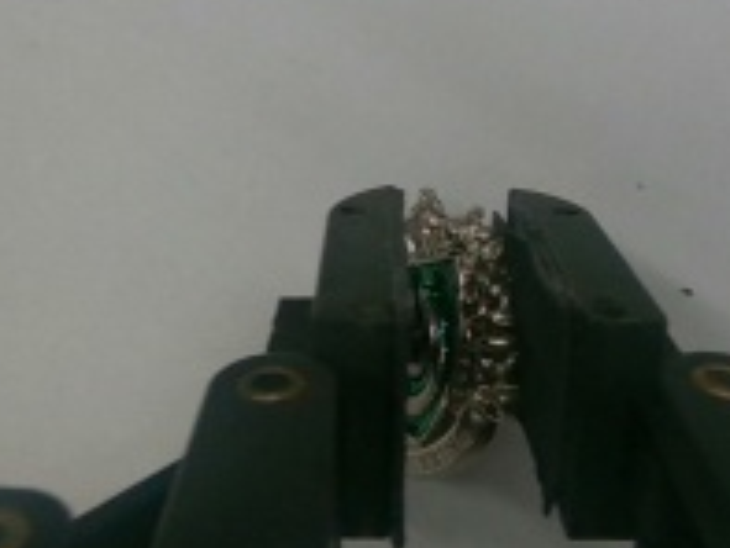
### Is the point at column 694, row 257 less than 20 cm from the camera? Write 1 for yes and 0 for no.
1

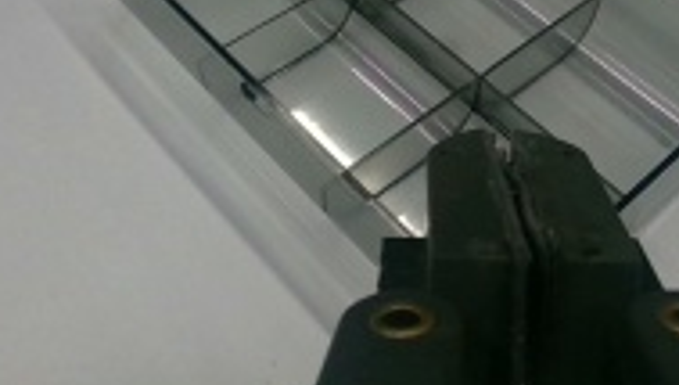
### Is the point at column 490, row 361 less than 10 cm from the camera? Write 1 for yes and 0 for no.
1

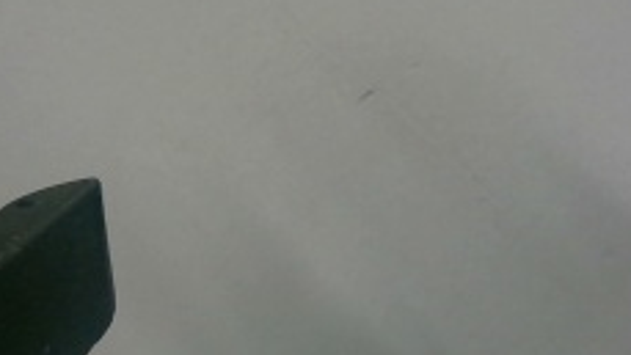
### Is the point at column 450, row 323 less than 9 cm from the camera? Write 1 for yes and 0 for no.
0

